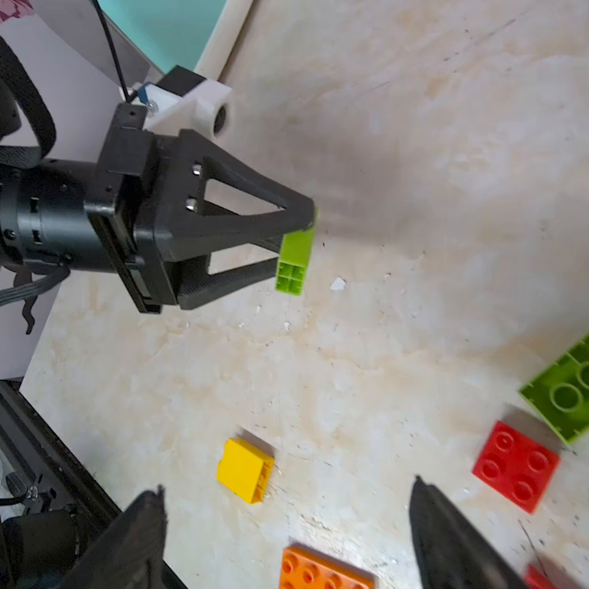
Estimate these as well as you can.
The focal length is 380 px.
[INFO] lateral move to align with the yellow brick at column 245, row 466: Left by 0.034 m
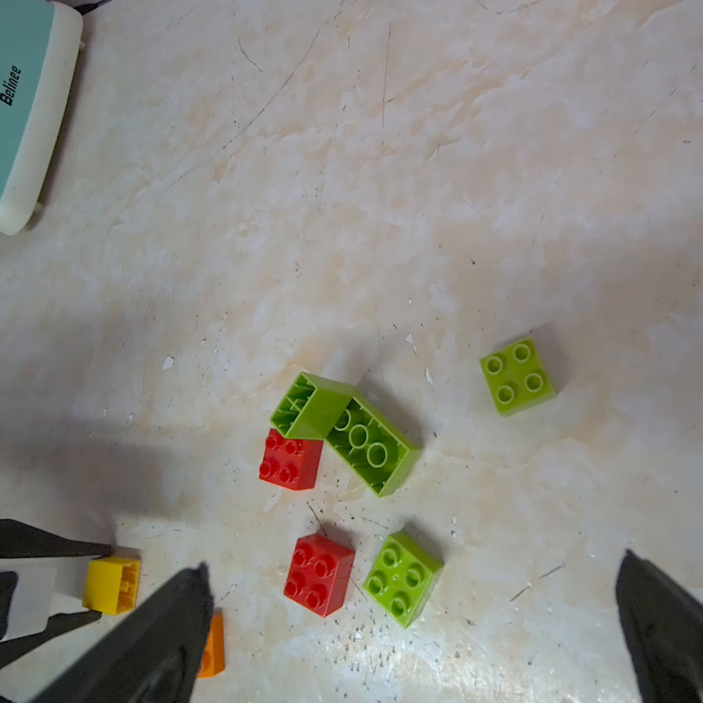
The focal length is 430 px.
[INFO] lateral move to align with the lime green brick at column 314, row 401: Left by 0.056 m
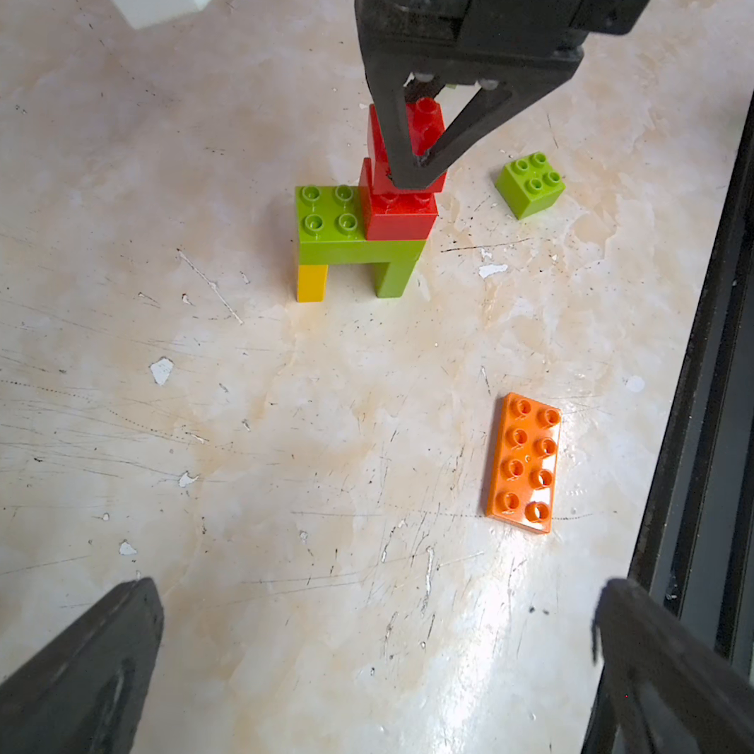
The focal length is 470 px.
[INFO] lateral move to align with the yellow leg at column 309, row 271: Left by 0.031 m
